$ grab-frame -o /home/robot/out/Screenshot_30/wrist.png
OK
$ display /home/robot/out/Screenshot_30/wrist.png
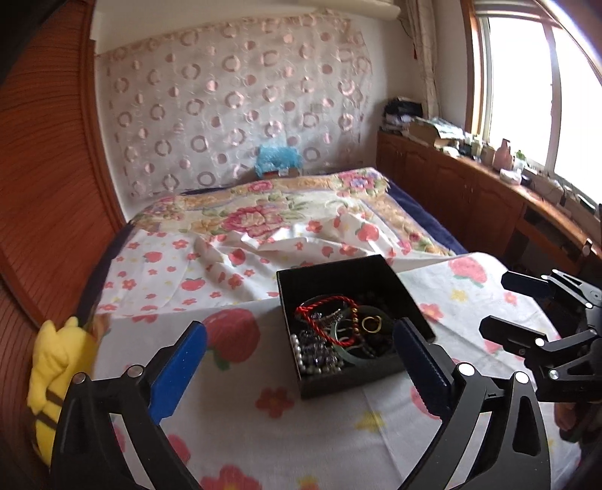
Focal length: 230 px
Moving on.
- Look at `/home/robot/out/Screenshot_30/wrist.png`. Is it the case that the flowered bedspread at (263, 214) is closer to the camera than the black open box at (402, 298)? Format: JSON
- {"result": false}
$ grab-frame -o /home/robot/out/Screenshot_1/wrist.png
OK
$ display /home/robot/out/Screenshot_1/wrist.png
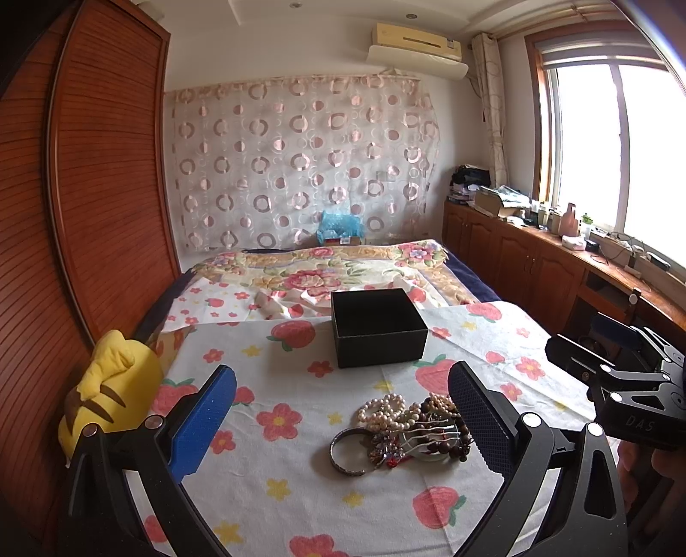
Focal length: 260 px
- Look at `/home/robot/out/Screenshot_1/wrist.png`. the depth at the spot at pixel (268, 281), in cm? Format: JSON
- {"result_cm": 123.5}
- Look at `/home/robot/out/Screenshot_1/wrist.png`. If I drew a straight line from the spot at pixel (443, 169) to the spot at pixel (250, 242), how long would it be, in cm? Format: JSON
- {"result_cm": 183.5}
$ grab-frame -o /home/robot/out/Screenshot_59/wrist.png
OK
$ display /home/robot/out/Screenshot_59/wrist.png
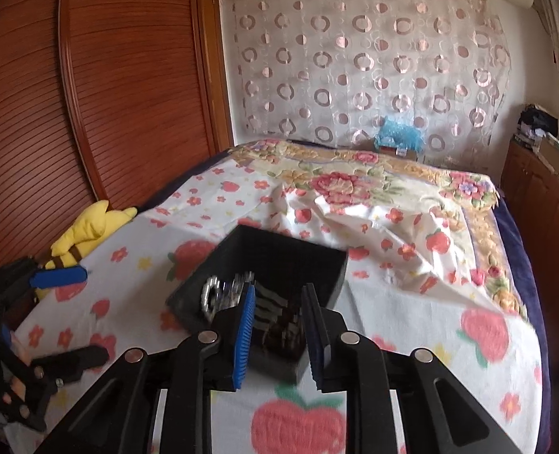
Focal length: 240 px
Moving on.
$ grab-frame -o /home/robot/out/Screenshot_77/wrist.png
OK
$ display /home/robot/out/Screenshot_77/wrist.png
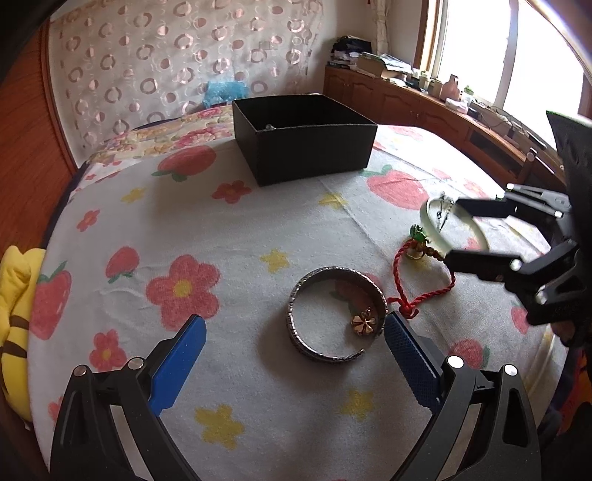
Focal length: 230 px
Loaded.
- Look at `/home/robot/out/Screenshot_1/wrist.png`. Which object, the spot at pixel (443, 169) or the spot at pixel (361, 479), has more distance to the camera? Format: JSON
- {"result": "spot at pixel (443, 169)"}
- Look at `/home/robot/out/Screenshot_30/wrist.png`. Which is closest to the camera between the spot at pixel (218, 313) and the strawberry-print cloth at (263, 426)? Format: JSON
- {"result": "strawberry-print cloth at (263, 426)"}
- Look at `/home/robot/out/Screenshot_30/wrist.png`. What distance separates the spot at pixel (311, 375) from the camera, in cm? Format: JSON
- {"result_cm": 20.3}
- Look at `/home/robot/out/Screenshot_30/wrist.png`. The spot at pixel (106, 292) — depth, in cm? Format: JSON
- {"result_cm": 52.0}
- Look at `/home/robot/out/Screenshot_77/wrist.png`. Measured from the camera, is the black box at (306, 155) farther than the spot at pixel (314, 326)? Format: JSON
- {"result": true}
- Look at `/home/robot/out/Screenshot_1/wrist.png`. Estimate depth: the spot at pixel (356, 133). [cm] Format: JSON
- {"result_cm": 186.0}
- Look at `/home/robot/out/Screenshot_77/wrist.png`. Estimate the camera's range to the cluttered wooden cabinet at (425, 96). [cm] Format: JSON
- {"result_cm": 102.6}
